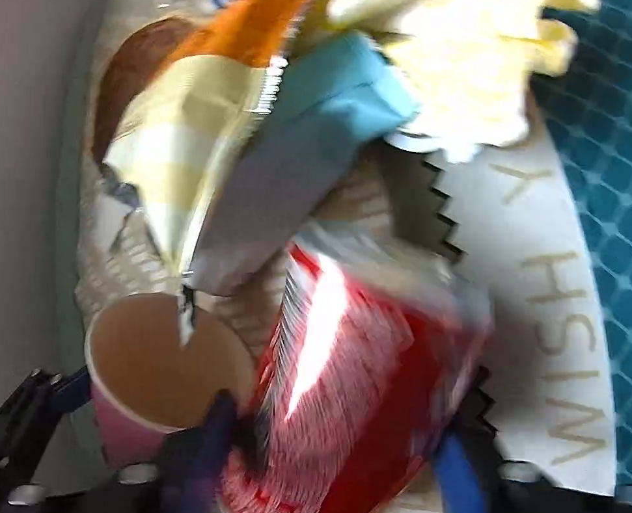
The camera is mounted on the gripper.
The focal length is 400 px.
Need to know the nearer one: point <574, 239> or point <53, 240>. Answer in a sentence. Between point <574, 239> and point <53, 240>, the lens is nearest to point <574, 239>.
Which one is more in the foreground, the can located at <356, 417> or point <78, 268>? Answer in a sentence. Of the can located at <356, 417> and point <78, 268>, the camera is closer to the can located at <356, 417>.
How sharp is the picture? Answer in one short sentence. The picture is rather blurry, especially towards the bottom.
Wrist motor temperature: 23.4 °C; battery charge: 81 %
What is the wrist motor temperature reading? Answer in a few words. 23.4 °C
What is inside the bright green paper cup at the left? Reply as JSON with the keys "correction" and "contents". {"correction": "The paper cup is pink or purplish on the outside, not bright green", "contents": "nothing clearly visible"}
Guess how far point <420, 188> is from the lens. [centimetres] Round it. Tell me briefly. Looking through the camera, point <420, 188> is about 13cm away.
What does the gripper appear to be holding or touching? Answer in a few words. A shiny red package
